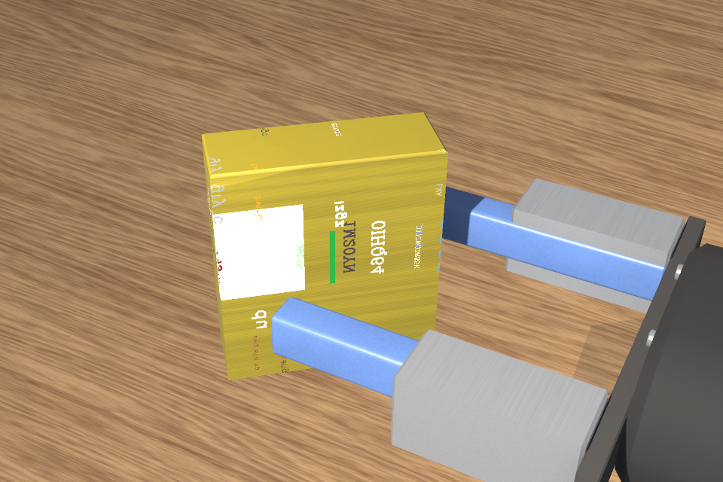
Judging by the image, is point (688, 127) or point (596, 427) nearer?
point (596, 427)

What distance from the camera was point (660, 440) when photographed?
0.252 meters

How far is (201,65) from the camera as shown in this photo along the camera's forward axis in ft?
6.752

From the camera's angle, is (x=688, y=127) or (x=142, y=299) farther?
(x=688, y=127)

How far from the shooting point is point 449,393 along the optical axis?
0.260m

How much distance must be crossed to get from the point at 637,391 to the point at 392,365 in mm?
67

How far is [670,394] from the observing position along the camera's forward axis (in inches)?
9.91

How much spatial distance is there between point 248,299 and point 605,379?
4.443 ft

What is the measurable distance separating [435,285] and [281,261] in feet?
0.184

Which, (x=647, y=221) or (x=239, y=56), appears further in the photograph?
(x=239, y=56)

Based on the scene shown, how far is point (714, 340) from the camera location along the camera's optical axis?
0.258m

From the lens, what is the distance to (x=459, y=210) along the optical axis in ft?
1.123

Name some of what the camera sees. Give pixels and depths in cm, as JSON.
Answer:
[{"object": "box", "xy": [324, 227], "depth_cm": 31.2}]

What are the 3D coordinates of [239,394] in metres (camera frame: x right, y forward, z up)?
(-0.199, 1.585, -0.249)

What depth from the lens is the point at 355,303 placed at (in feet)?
1.094

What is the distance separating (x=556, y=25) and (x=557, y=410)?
1.960 meters

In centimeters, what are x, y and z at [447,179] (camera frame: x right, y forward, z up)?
(16.4, 185.3, 11.7)

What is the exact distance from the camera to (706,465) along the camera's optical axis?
249 mm
